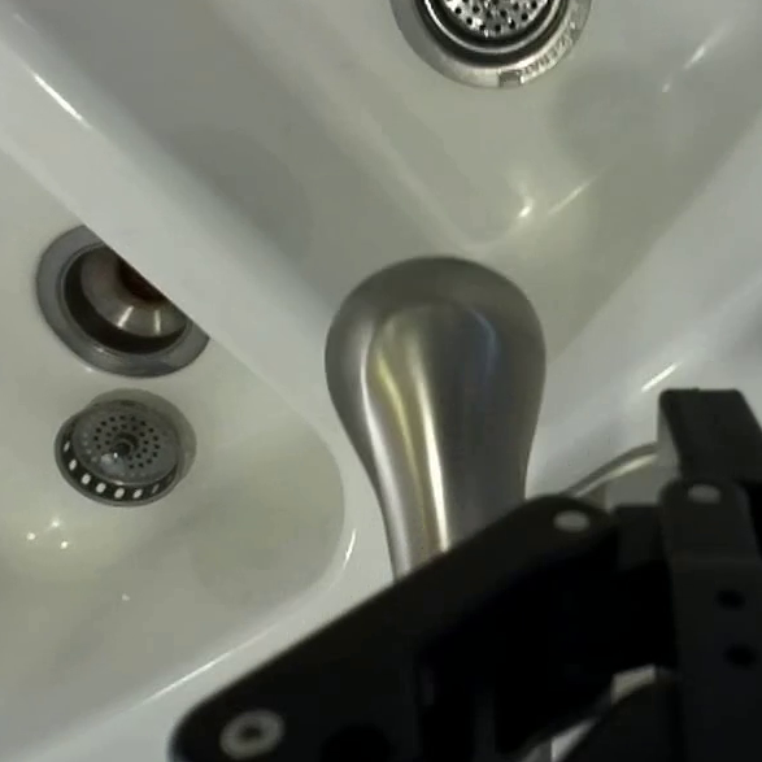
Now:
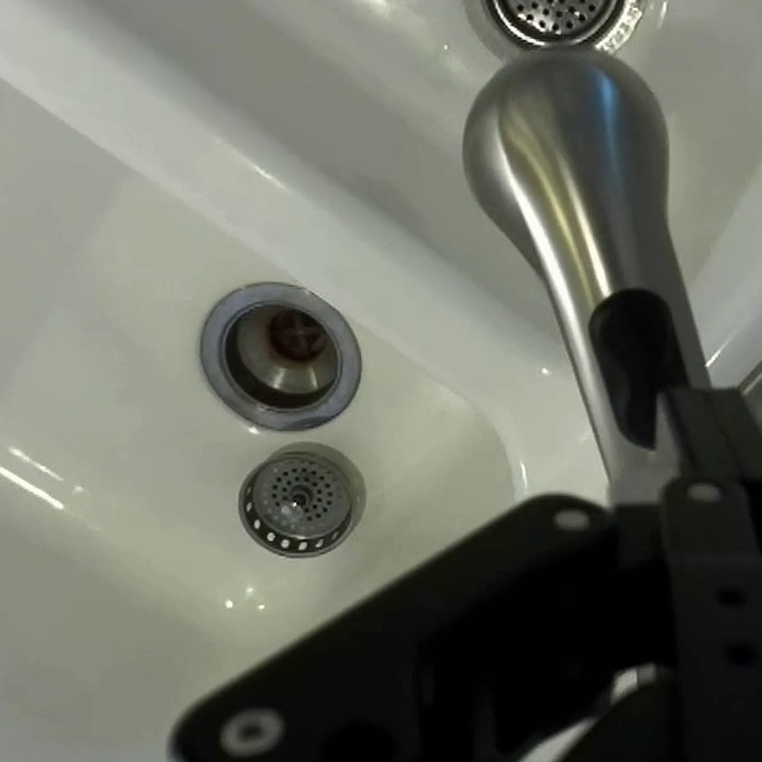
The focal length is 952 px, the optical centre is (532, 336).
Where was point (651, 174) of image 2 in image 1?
[519, 438]
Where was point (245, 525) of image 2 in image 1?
[60, 464]
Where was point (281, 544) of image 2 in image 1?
[95, 488]
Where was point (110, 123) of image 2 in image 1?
out of view
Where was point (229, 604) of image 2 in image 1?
[30, 536]
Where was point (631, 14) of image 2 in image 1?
[562, 41]
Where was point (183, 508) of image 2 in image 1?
out of view
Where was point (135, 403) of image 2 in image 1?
out of view
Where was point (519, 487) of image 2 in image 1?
[349, 521]
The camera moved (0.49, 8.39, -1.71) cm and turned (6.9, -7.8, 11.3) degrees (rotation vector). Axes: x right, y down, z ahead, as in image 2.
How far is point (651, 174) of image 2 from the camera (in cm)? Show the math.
Same point in image 1: (519, 438)
Lens distortion: small
Corrected for the turn = (519, 438) rotated by (-6.9, 7.8, -11.3) degrees = (682, 545)
Shift in y = 545 - 174 = 371 px
Pixels from centre = 545 - 336 = 209 px
Depth = (focal length × move down - pixels from centre × move ahead) / shift = (952 × 8.39 - 209 × (-1.71)) / 371 = (7987.28 - (-357.39)) / 371 = 8344.67 / 371 = 22.5 cm
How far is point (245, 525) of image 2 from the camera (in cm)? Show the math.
Same point in image 1: (60, 464)
Lens distortion: small
Corrected for the turn = (60, 464) rotated by (-6.9, 7.8, -11.3) degrees = (244, 649)
Shift in y = 649 - 525 = 124 px
Pixels from centre = 649 - 336 = 313 px
Depth = (focal length × move down - pixels from centre × move ahead) / shift = (952 × 8.39 - 313 × (-1.71)) / 124 = (7987.28 - (-535.23)) / 124 = 8522.51 / 124 = 68.7 cm
